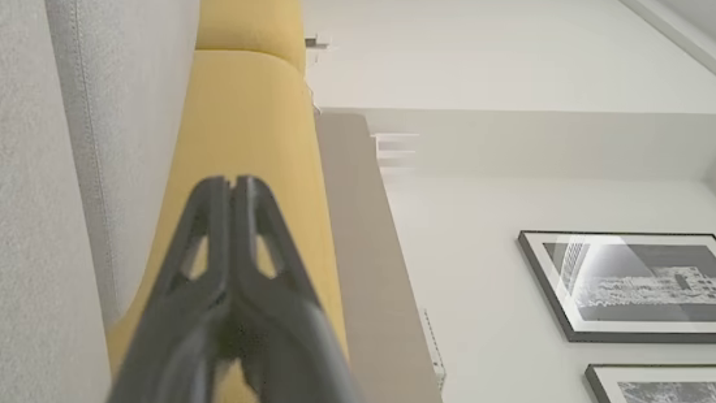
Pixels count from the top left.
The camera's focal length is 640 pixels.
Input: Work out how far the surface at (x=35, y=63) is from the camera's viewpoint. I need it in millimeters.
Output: 341 millimeters.
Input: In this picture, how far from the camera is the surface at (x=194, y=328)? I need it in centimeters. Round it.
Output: 7 centimeters.
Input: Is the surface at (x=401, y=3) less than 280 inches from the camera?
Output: Yes.
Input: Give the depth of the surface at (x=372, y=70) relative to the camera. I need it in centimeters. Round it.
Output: 246 centimeters.
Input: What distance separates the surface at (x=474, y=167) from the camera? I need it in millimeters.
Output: 2453 millimeters.
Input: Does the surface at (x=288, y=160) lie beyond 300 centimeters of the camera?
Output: No.
